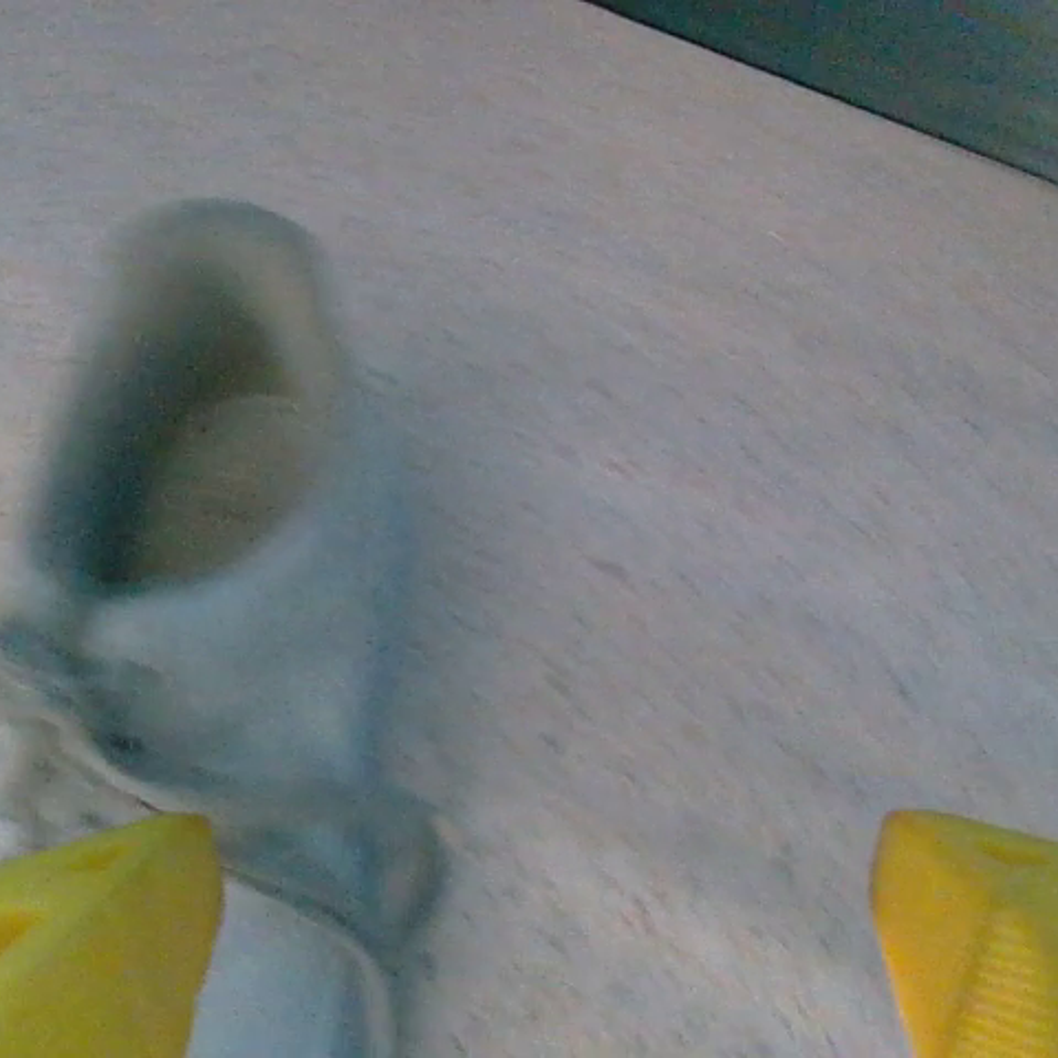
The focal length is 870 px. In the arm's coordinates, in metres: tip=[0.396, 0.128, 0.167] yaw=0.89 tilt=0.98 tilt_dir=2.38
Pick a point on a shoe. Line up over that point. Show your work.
Shoe: pixel (184, 649)
Where the gripper would land: (477, 960)
Gap right in the picture ≈ -0.061 m
Gap up in the picture ≈ 0.047 m
Picture right, in the arm's axes = (cos(yaw), sin(yaw)) = (cos(0.89), sin(0.89)) = (0.629, 0.777)
Picture up, in the arm's axes = (-sin(yaw), cos(yaw)) = (-0.777, 0.629)
Move = gap right * picture right + gap up * picture up = -0.061 * (0.629, 0.777) + 0.047 * (-0.777, 0.629) = (-0.075, -0.018) m
Goal = tip + move = (0.396, 0.128) + (-0.075, -0.018) = (0.321, 0.110) m
Distance to move = sqrt((-0.075)^2 + (-0.018)^2) = 0.077 m
Already lined up (within 0.02 m)? 0.077 >= 0.02, so no
